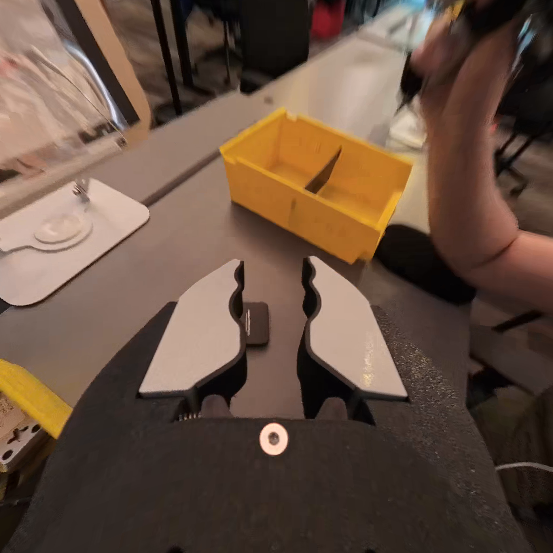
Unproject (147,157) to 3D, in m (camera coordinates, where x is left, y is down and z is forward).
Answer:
(0.275, -0.253, 0.495)

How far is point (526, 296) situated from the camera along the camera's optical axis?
0.338 meters

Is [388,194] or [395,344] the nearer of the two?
[395,344]

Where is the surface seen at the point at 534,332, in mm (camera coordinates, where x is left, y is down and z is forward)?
(-1375, 300, 1237)

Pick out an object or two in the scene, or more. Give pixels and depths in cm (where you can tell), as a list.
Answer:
- dark table [149,284]: 34.1 cm
- yellow divided bin [314,191]
- switch [257,324]: 32.3 cm

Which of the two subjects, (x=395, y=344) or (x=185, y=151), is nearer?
(x=395, y=344)

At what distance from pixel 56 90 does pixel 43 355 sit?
11.54 inches

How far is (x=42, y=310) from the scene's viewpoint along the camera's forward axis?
0.995 feet

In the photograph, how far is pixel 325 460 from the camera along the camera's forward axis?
0.153 ft

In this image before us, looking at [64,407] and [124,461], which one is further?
[64,407]

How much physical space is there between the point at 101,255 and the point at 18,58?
223 mm

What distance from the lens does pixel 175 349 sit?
7.3 cm

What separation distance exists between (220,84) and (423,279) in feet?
9.292

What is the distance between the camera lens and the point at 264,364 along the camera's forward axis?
0.304m

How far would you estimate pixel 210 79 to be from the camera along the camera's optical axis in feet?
7.698

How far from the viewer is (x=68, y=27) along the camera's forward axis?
9.33 inches

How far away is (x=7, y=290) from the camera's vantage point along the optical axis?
30.7 cm

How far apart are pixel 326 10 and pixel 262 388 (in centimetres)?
487.8
